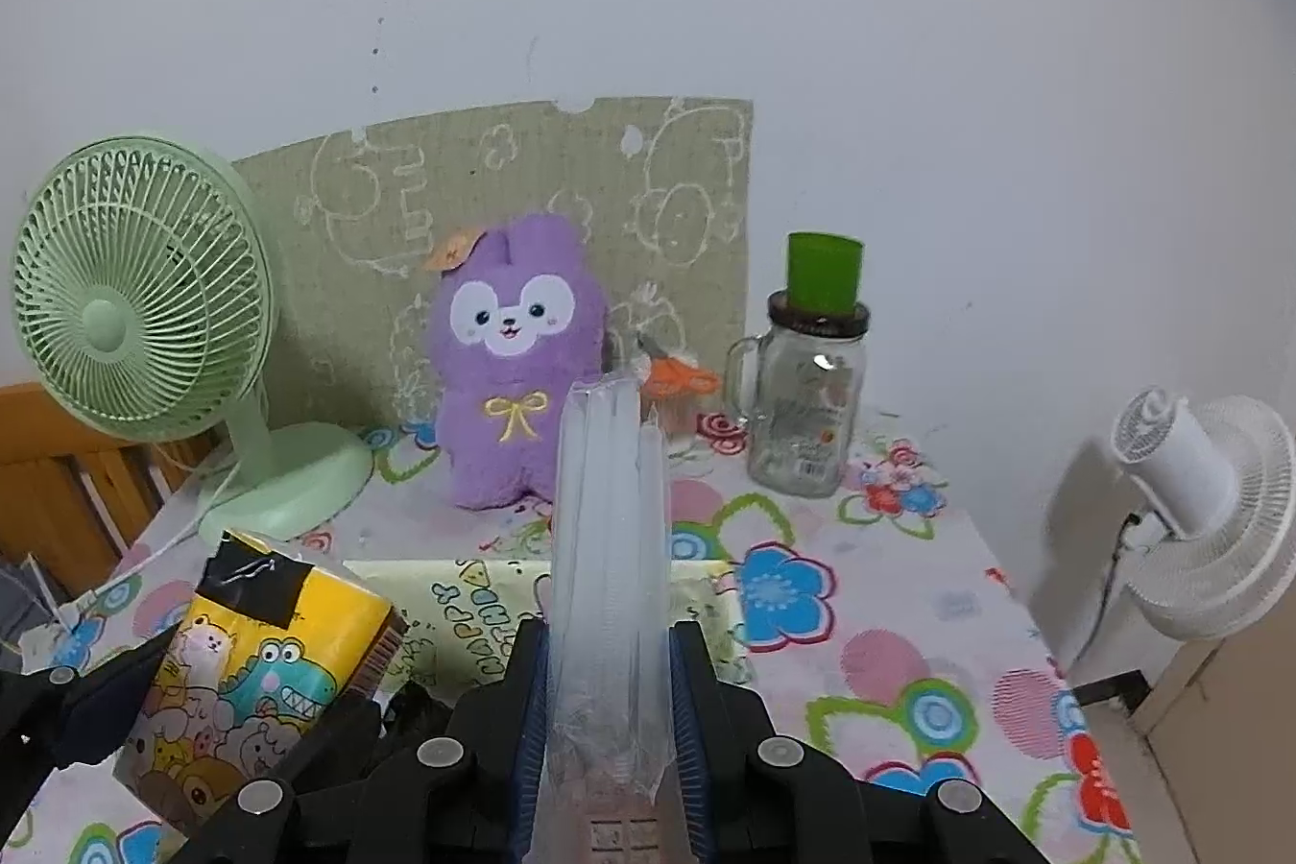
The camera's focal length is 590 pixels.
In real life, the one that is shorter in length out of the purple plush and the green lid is the green lid.
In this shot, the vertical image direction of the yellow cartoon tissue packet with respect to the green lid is down.
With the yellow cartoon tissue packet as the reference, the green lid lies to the right in the picture.
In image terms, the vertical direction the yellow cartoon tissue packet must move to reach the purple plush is up.
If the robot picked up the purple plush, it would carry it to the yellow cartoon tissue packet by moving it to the left in the frame.
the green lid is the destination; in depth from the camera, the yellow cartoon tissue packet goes farther
